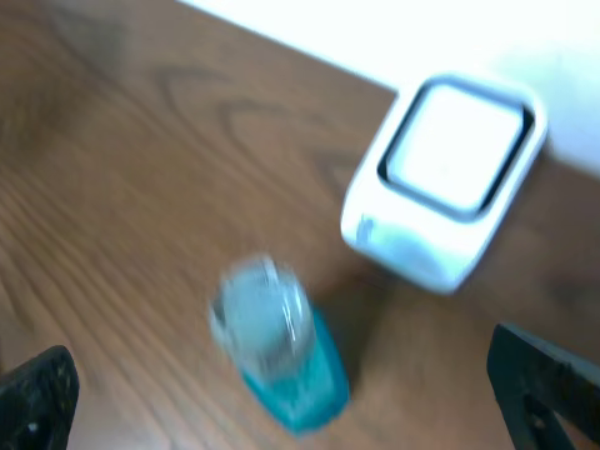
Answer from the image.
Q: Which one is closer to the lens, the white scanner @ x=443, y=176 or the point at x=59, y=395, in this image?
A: Looks like the point at x=59, y=395.
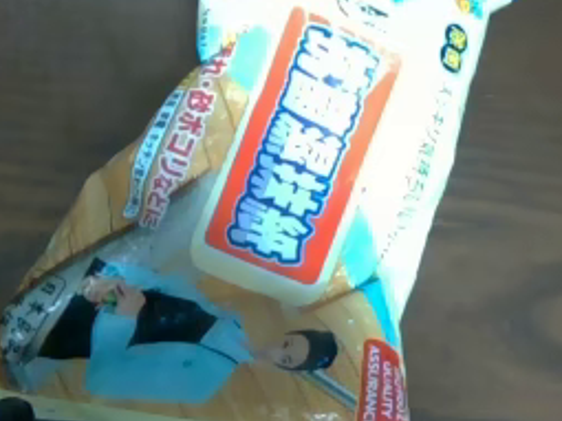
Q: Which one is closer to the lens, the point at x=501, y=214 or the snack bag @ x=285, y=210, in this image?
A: Looks like the snack bag @ x=285, y=210.
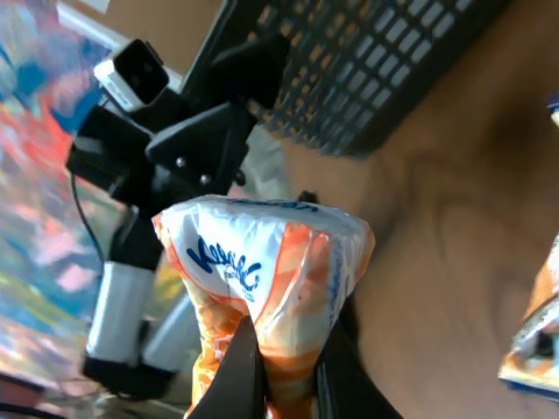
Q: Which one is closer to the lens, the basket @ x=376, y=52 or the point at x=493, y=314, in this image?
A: Looks like the point at x=493, y=314.
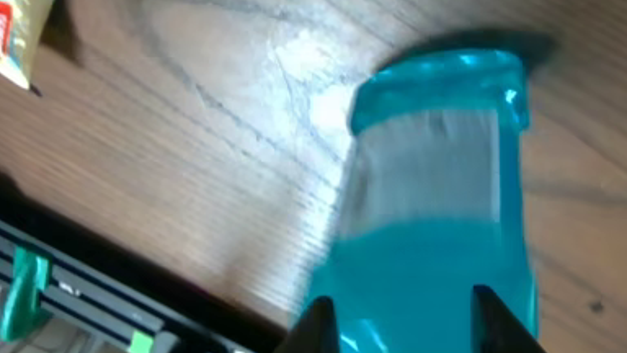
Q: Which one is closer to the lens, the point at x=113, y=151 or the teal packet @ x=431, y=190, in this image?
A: Looks like the teal packet @ x=431, y=190.
